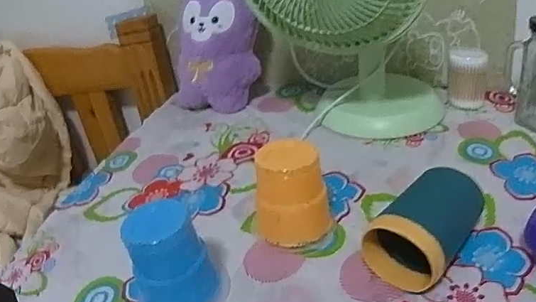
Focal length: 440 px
> Reading the photo row by row from the bottom, which of the purple plush toy or the orange cup at column 292, row 200 would you reach first?
The orange cup.
> Would denying that the orange cup at column 292, row 200 is to the left of the blue cup at column 173, row 271 be a mistake?
No.
> Looking from the camera, should the label 'the blue cup at column 173, row 271 is on the left of the orange cup at column 292, row 200' be rejected?
No.
> When handing tools across in bottom-to-top image order, which of the purple plush toy or the blue cup at column 173, row 271 passes over last?
The purple plush toy.
> If the blue cup at column 173, row 271 were picked up and set down right beside the purple plush toy, would it have moved mostly toward the camera or away from the camera?
Away from the camera.
